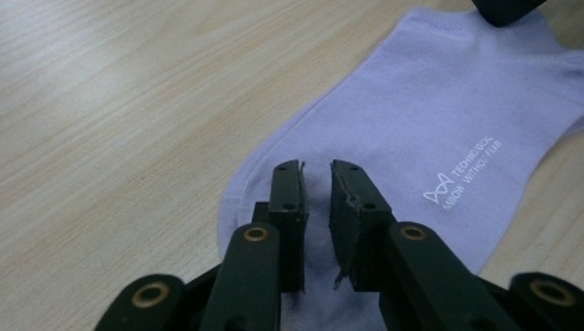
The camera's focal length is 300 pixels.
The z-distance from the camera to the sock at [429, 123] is 5 in.
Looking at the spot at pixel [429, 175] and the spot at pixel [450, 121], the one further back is the spot at pixel [450, 121].
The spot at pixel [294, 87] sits 6 in from the camera.
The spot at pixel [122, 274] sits 4 in from the camera.
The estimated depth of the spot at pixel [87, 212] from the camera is 5 in.
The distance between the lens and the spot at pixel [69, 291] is 4 in.
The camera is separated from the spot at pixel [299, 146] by 5 in.
